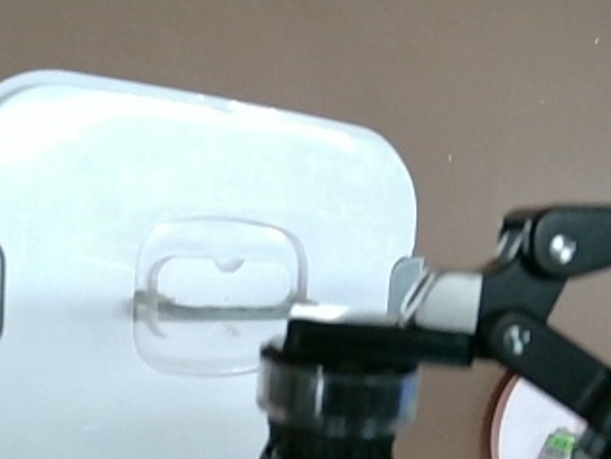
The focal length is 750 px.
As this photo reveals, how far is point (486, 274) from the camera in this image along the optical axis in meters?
0.162

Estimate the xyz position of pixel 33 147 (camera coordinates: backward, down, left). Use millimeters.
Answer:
(-386, -42, 141)

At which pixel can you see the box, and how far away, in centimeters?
(68, 351), 39.7 centimeters

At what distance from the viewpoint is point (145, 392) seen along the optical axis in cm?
42.7

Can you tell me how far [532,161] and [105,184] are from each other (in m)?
0.598

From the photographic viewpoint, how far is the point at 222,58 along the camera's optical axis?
630 millimetres

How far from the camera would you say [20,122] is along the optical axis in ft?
1.252

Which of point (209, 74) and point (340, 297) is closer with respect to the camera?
point (340, 297)

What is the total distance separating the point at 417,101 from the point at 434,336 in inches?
24.83

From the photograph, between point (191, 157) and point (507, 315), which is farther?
point (191, 157)

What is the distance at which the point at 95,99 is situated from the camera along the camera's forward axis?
0.406m

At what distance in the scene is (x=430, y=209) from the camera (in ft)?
2.564

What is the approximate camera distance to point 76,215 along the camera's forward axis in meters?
0.400

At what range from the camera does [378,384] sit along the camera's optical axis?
0.147 metres

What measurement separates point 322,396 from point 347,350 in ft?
0.045

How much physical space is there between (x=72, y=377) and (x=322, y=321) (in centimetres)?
28.2

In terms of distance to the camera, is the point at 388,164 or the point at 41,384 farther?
the point at 388,164

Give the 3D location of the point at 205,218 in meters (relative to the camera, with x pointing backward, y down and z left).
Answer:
(-0.451, -0.006, 0.061)
